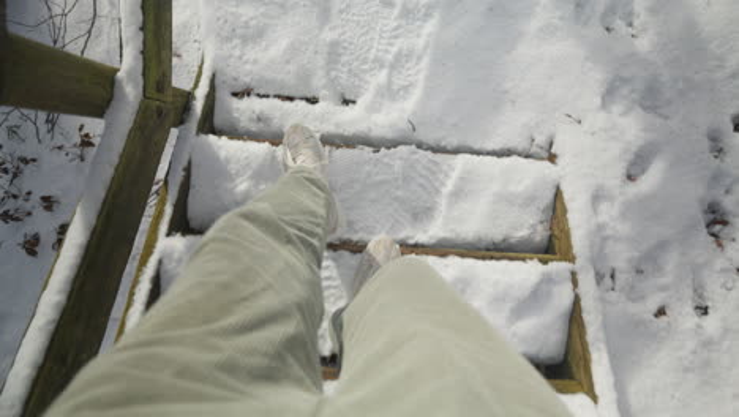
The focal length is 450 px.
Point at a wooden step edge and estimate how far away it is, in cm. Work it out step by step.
Position in the image: (386, 147)
Opposite edges: (218, 135), (556, 160)
Span in pixels = √((556 - 218)² + (160 - 135)²) = 339 px
Real span ≈ 90.6 cm
Distance from the camera = focal length × real span / span in pixels = 450 × 90.6 / 339 = 120.3 cm
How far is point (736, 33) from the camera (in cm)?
122.7
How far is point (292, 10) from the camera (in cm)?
128.0
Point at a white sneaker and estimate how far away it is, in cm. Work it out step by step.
Position in the image: (308, 158)
Opposite edges: (292, 125), (338, 226)
Span in pixels = √((338 - 292)² + (226 - 125)²) = 111 px
Real span ≈ 26.8 cm
Distance from the camera = focal length × real span / span in pixels = 450 × 26.8 / 111 = 108.6 cm
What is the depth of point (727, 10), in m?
1.252
